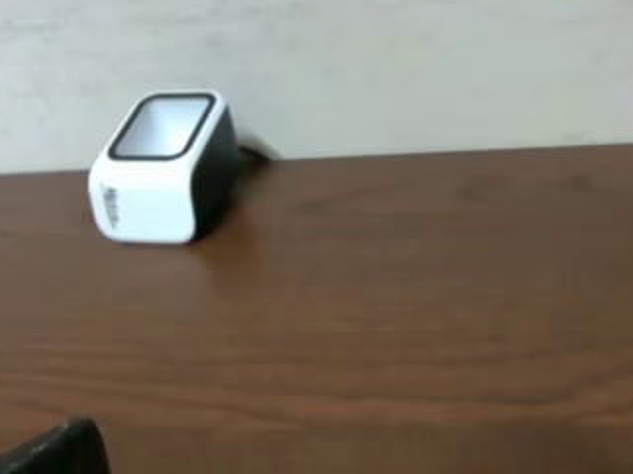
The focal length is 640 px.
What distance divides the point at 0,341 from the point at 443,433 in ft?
0.966

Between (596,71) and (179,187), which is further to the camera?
(596,71)

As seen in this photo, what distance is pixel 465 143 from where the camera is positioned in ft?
1.934

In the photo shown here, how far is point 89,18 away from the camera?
609 mm

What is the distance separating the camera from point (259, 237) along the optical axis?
1.646ft

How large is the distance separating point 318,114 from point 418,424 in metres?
0.364

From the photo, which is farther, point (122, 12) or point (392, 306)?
point (122, 12)

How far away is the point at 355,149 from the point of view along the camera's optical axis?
2.020 feet

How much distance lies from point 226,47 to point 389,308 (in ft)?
1.038

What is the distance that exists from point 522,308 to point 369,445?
0.132 m

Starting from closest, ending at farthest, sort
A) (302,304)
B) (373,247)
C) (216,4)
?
(302,304) < (373,247) < (216,4)

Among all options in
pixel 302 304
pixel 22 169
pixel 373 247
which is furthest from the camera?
pixel 22 169

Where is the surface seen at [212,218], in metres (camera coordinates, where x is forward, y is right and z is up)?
(0.541, -0.082, 0.015)

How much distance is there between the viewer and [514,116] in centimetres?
56.5

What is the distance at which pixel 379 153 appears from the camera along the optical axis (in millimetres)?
612

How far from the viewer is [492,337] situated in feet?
1.167

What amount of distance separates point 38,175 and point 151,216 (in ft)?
0.817

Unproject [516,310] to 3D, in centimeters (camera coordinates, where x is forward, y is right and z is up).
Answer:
(37.3, 12.1, -4.5)

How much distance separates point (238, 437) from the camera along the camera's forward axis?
328 mm

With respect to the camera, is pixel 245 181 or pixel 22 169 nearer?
pixel 245 181

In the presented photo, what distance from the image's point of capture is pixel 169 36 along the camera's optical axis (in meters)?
0.600

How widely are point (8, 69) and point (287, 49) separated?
0.892 ft

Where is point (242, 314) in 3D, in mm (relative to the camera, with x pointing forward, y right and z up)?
(420, -46, -50)
